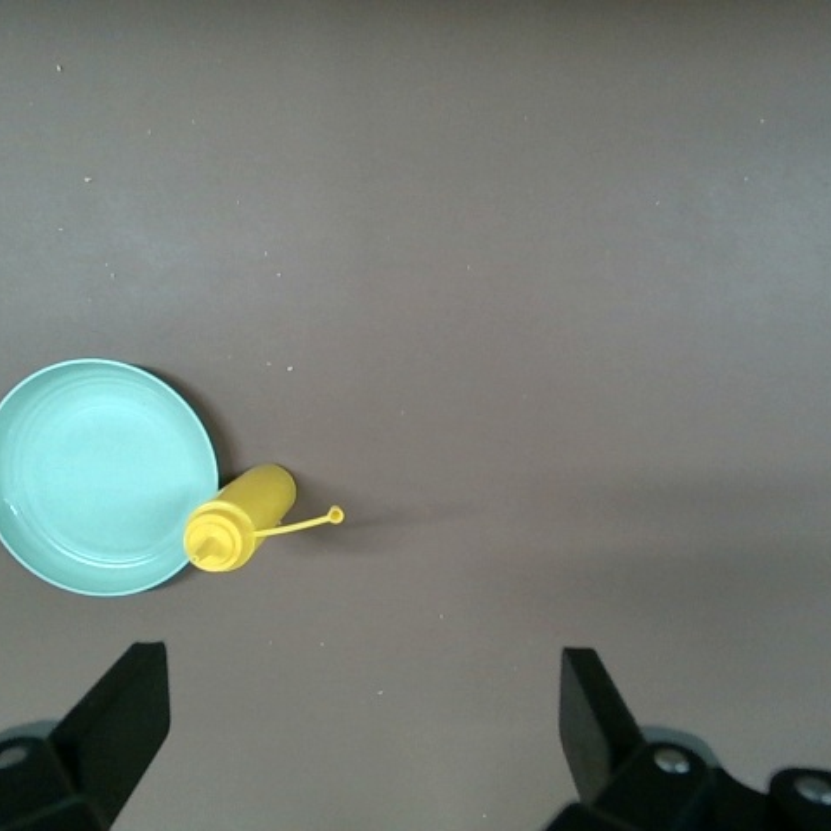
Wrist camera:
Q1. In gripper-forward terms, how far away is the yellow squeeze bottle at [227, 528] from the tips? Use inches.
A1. about 9.9 in

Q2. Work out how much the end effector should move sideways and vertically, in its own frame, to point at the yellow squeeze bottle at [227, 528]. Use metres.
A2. 0.104 m left, 0.038 m down

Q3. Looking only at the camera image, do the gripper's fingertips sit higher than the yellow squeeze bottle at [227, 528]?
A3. no

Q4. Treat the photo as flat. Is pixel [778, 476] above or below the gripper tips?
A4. above

